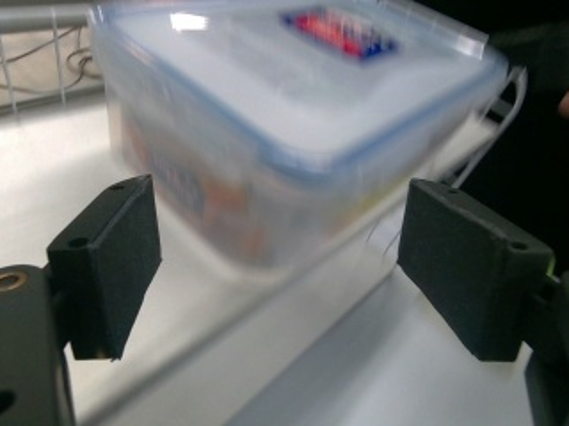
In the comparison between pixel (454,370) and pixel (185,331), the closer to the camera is pixel (185,331).
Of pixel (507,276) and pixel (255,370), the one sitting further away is pixel (255,370).
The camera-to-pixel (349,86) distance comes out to 15 cm.
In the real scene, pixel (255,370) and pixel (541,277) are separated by 28 cm, point to point.
